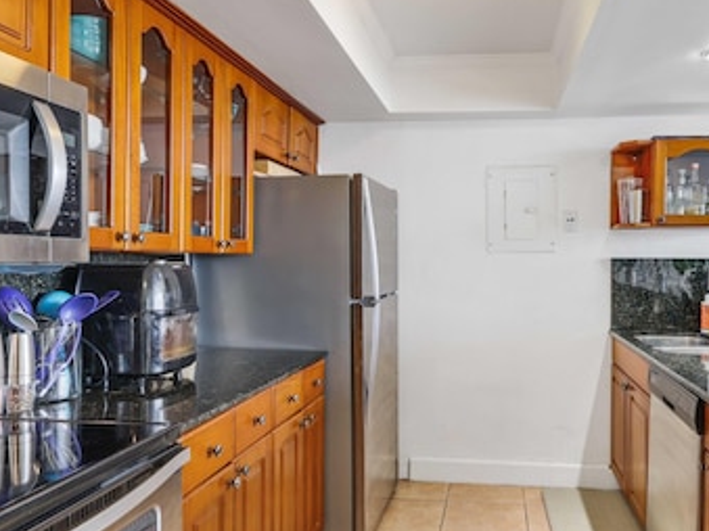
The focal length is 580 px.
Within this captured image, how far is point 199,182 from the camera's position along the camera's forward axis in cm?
223

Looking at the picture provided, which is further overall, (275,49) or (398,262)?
(398,262)

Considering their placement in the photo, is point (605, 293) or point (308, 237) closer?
point (308, 237)

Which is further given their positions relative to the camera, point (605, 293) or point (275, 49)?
point (605, 293)

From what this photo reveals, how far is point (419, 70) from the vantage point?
10.3ft

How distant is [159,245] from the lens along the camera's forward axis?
195 cm

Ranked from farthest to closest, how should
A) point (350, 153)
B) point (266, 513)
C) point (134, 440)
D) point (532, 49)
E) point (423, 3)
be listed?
1. point (350, 153)
2. point (532, 49)
3. point (423, 3)
4. point (266, 513)
5. point (134, 440)

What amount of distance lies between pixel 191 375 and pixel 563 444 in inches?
86.0

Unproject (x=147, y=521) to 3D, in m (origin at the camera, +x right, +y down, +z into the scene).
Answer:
(-0.41, 0.53, 1.28)

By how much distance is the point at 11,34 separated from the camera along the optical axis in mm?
1391

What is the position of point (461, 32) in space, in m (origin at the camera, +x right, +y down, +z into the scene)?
(0.54, -1.15, 2.78)

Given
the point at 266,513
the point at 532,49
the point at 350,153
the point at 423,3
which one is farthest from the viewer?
the point at 350,153

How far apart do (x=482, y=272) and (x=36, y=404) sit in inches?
90.7

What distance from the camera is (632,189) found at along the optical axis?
3.01 meters

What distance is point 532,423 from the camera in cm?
323

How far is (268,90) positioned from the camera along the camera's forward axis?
9.14 feet

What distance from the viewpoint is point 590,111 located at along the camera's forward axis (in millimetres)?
3022

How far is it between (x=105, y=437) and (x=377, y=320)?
1.44 meters

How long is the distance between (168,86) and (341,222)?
84 centimetres

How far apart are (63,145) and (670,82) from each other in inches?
95.9

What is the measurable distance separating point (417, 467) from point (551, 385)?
91cm

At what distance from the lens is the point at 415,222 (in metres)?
3.38

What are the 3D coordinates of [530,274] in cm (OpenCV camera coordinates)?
(102, 5, 323)
